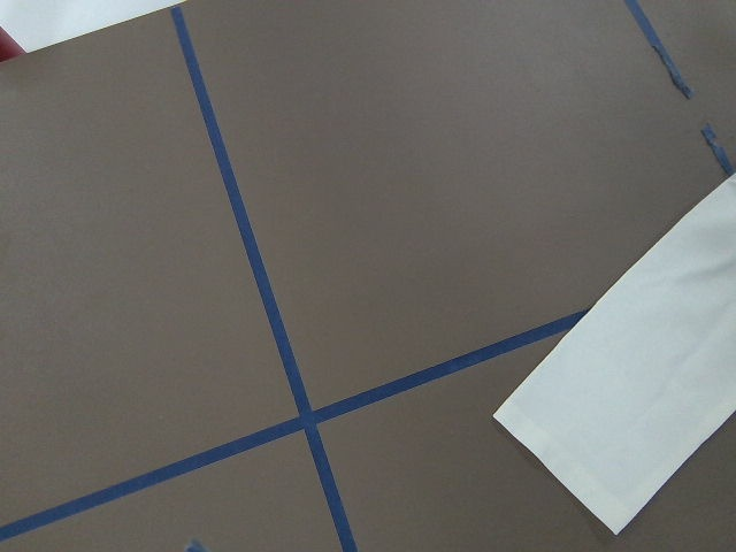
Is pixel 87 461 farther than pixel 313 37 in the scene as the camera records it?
No

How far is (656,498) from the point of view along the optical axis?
39.4cm

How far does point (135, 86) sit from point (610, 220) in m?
0.431

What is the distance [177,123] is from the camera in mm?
472

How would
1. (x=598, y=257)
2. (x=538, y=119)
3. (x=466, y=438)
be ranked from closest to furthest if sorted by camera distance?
1. (x=466, y=438)
2. (x=598, y=257)
3. (x=538, y=119)

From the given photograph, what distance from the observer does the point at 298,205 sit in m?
0.453

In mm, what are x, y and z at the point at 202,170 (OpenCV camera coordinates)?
(-143, -94, 462)

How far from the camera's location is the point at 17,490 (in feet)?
1.326

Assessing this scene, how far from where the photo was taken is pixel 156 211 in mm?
454

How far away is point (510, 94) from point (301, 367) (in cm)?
29.7

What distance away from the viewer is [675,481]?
0.397 metres

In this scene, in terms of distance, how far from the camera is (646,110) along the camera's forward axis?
467mm

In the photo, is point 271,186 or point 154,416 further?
point 271,186

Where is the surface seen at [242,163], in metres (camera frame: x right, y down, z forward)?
(-0.109, -0.100, 0.462)

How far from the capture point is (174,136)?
0.470 m

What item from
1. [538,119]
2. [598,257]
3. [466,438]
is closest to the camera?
[466,438]

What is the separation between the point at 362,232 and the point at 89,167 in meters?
0.246

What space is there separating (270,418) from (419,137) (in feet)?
0.868

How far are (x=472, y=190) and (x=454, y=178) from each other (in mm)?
18

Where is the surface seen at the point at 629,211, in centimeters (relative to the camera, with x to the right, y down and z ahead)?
(21.8, -5.7, 44.6)

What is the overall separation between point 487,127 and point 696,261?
0.204m

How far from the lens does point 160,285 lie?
1.440 feet

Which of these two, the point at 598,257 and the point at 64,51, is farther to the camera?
the point at 64,51
